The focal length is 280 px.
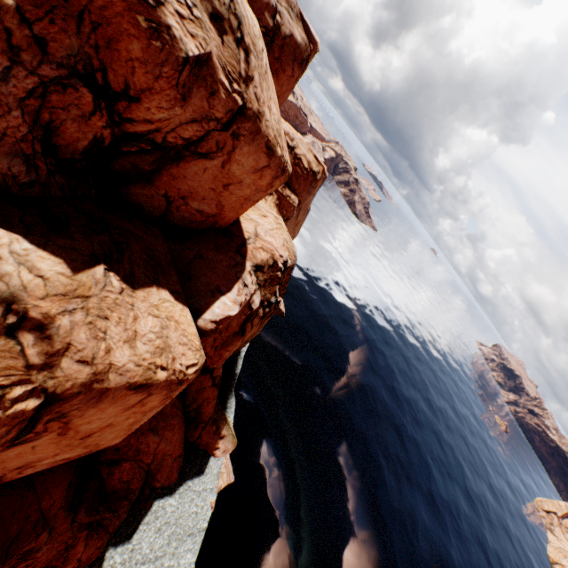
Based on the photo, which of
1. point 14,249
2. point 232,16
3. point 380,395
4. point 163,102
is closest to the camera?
point 14,249

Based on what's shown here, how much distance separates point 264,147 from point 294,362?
111 ft

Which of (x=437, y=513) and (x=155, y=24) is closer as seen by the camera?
(x=155, y=24)

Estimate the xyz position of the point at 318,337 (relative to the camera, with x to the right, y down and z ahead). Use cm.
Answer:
(648, 1018, 5384)

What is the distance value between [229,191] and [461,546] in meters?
72.0

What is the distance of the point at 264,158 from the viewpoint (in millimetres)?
19297

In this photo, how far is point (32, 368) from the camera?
9.40 meters

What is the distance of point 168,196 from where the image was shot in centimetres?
1830

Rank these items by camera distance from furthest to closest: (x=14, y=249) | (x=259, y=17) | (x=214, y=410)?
(x=214, y=410) > (x=259, y=17) > (x=14, y=249)

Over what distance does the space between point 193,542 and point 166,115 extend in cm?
3040

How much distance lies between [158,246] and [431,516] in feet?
208

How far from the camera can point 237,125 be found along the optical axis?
53.0ft

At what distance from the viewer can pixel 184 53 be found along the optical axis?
11234 millimetres

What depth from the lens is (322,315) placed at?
196ft

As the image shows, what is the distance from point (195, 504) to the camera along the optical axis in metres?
24.3

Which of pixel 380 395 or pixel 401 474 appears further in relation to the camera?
pixel 380 395

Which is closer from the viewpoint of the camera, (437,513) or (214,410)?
(214,410)

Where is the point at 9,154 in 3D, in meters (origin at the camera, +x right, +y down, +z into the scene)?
(-9.51, -4.47, 9.84)

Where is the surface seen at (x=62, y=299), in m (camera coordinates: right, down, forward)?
(-7.91, 0.55, 10.14)

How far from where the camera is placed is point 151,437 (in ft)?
64.5

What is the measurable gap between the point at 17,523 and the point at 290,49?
33989 mm

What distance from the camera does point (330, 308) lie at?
2525 inches

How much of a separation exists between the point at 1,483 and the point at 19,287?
1410cm
